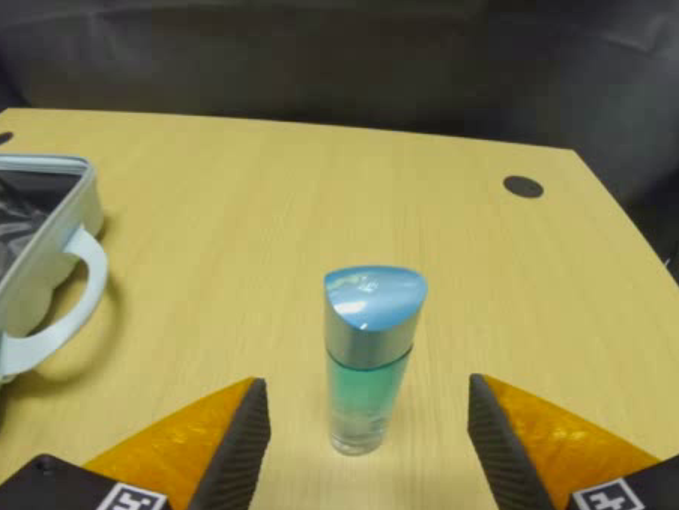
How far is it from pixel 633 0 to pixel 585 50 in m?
0.132

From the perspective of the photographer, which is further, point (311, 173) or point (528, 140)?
point (528, 140)

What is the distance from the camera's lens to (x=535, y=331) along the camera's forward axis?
39.0 cm

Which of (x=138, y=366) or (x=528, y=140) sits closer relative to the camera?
(x=138, y=366)

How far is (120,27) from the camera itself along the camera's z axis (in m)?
0.689

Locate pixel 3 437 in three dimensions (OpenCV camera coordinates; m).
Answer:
(-0.242, 0.156, 0.270)

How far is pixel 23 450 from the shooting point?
0.266 meters

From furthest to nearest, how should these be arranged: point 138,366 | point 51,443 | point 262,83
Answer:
point 262,83 → point 138,366 → point 51,443

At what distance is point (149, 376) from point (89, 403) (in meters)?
0.053

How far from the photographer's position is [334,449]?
0.299m

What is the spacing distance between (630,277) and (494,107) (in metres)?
0.392

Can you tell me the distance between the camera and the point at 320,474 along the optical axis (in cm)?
28.3

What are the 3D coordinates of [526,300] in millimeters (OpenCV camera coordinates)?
(168, 48, 422)

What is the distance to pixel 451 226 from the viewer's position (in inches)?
20.25

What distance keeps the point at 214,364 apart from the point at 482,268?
0.266 metres

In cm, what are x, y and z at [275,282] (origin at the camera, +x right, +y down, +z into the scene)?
(-5.6, 2.7, 43.3)

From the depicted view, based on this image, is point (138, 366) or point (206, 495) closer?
point (206, 495)

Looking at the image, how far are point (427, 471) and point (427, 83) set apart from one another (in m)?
0.610

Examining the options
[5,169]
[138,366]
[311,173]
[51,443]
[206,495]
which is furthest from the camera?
[311,173]

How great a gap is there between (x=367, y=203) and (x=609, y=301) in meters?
0.283

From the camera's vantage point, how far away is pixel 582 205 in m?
0.567

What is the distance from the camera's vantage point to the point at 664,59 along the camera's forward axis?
62.6cm

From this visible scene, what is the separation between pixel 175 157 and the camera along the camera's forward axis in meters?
0.622
